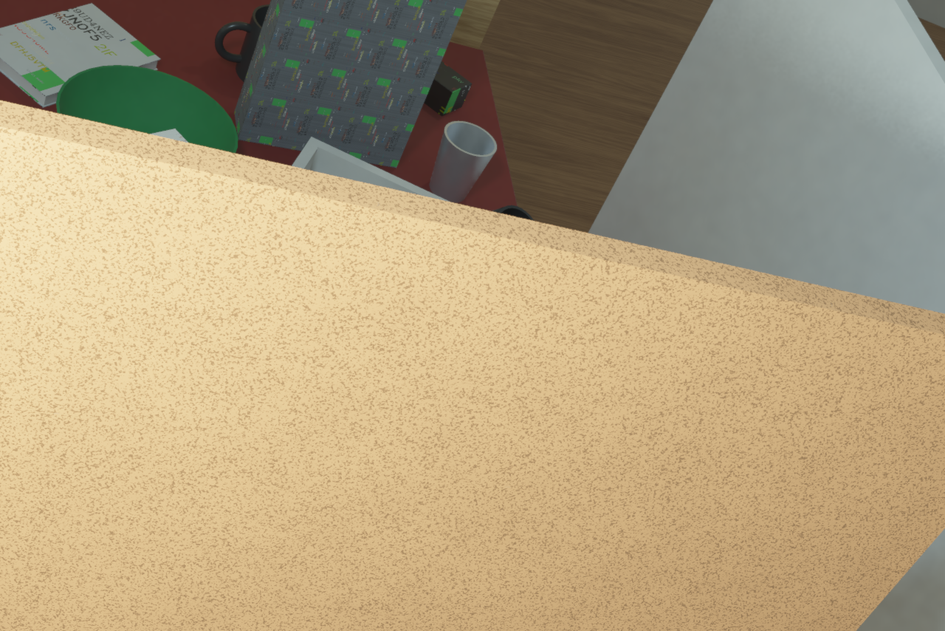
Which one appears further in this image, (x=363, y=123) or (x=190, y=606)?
(x=363, y=123)

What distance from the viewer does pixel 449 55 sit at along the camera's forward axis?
204.4 centimetres

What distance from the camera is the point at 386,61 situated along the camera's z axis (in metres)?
1.70

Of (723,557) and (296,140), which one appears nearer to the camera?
(723,557)

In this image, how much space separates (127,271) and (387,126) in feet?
3.34

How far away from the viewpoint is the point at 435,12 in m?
1.66

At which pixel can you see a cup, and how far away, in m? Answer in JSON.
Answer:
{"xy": [461, 159], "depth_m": 1.747}

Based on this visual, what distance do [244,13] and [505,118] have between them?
1691 millimetres

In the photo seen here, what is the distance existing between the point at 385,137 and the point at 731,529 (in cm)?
91.2

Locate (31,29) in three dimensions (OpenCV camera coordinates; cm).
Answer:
(-49.7, -32.1, 171.5)

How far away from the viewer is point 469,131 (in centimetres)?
179.1

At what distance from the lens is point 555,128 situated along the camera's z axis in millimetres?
3634

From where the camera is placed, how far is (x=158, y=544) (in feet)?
2.99

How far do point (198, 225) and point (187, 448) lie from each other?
16.3 centimetres

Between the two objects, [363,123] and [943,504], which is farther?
[363,123]

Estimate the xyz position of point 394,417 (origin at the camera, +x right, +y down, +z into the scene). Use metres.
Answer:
(-0.044, 0.057, 0.860)

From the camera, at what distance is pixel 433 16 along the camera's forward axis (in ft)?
5.47

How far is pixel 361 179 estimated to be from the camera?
165.8 centimetres
